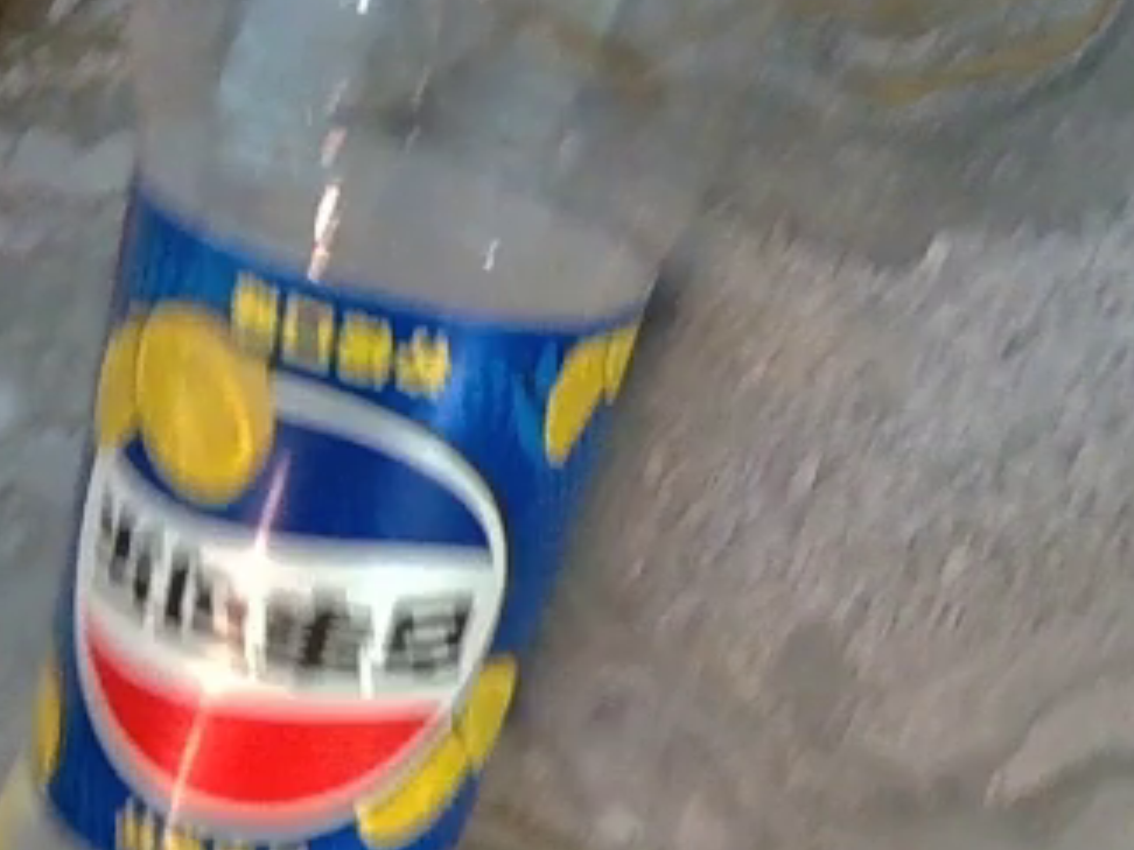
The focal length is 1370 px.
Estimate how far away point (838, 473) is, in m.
0.15
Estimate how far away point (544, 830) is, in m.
0.19
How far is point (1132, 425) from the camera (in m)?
0.13
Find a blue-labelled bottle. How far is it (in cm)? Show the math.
Location: (306, 687)
Opposite edges: (104, 365), (601, 447)
Apparent size = √((601 − 104)² + (447 − 365)²) = 504 px
Actual size ≈ 5.6 cm
Depth = focal length × actual size ÷ apparent size = 1370 × 5.6 ÷ 504 = 15.2 cm
